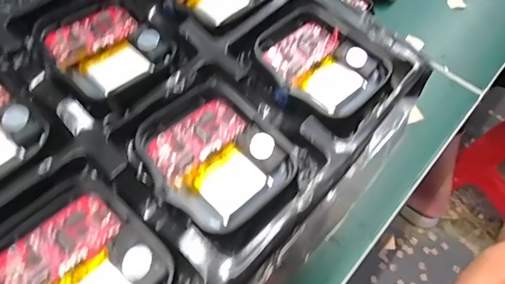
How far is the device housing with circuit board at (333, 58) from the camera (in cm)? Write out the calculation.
Opposite edges: (278, 20), (366, 102)
Physical size ≈ 4.2 cm
Apparent size = √((366 - 278)² + (102 - 20)²) = 120 px
Focal length ≈ 390 px
Depth = focal length × physical size / apparent size = 390 × 4.2 / 120 = 13.7 cm
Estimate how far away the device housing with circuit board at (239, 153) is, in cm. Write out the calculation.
Opposite edges: (160, 109), (261, 209)
Physical size ≈ 4.3 cm
Apparent size = √((261 - 160)² + (209 - 109)²) = 142 px
Depth = focal length × physical size / apparent size = 390 × 4.3 / 142 = 11.8 cm
